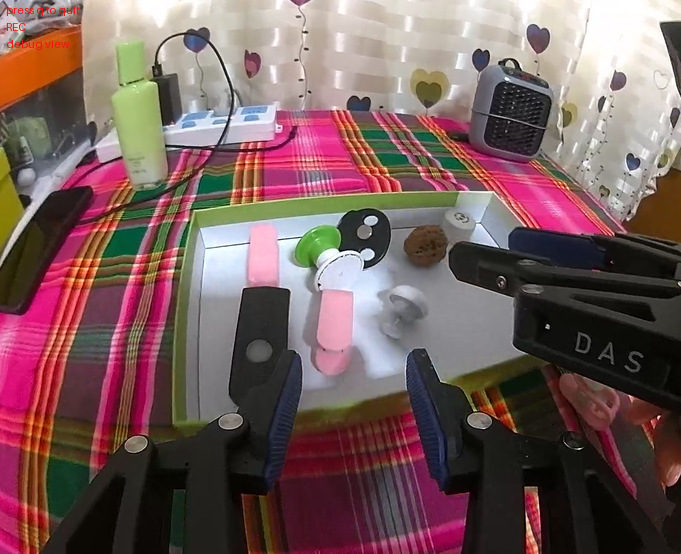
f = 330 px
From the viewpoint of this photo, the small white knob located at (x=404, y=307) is 18.5 centimeters away.
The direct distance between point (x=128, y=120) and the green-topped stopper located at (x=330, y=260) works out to 23.7 centimeters.
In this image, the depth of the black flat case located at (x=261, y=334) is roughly 15.7 centimeters.
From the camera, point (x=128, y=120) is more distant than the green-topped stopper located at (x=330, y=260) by 4.6 centimeters.
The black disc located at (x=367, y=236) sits 21.1 centimeters from the camera.
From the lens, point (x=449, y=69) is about 46.4 centimeters away.
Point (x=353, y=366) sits 17.4 centimeters from the camera.
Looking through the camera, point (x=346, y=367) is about 16.8 centimeters away.
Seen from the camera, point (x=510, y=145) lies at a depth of 37.9 centimeters.
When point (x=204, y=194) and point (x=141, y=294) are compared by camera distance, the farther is point (x=204, y=194).
